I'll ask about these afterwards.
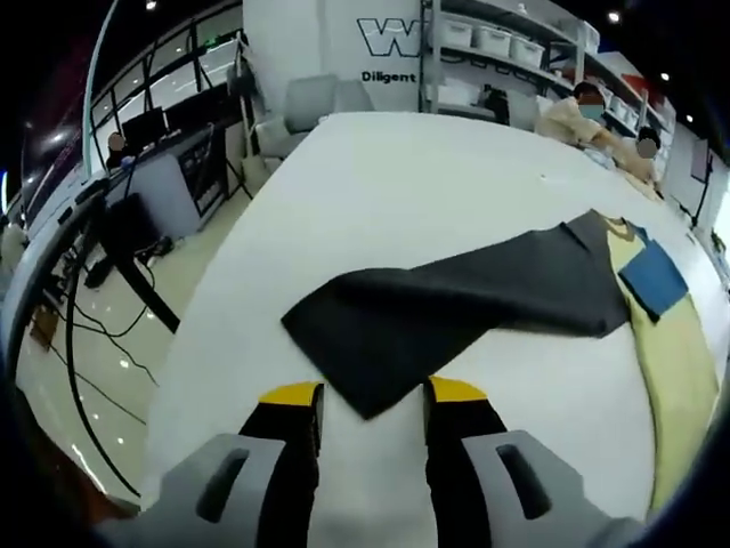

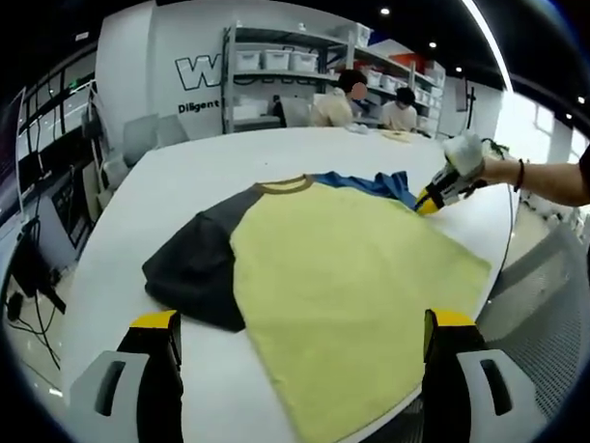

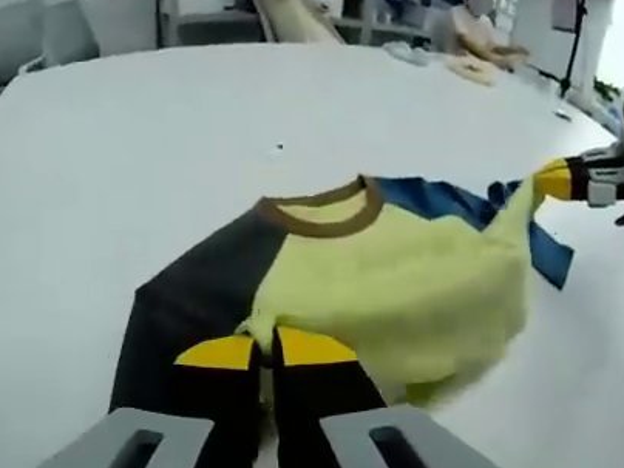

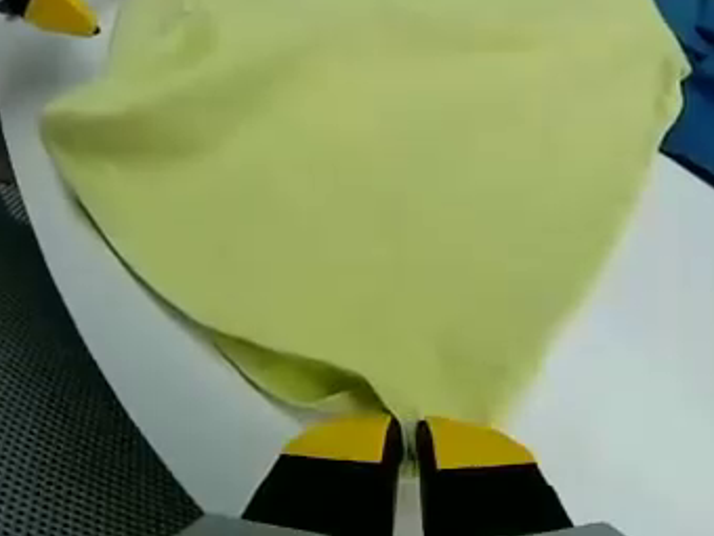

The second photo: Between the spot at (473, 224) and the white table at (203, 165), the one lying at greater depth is the white table at (203, 165).
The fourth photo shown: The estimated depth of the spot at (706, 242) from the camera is 14.3 centimeters.
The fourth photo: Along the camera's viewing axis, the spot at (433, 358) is 13.7 centimeters out.
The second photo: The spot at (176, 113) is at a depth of 196.0 centimeters.
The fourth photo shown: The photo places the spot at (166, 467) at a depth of 13.9 centimeters.
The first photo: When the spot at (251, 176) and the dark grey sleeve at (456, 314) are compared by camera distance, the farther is the spot at (251, 176).
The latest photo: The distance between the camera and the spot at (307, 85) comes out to 18.5 centimeters.
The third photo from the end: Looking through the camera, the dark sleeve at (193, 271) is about 22.2 centimeters away.
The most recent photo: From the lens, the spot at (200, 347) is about 15.4 centimeters away.
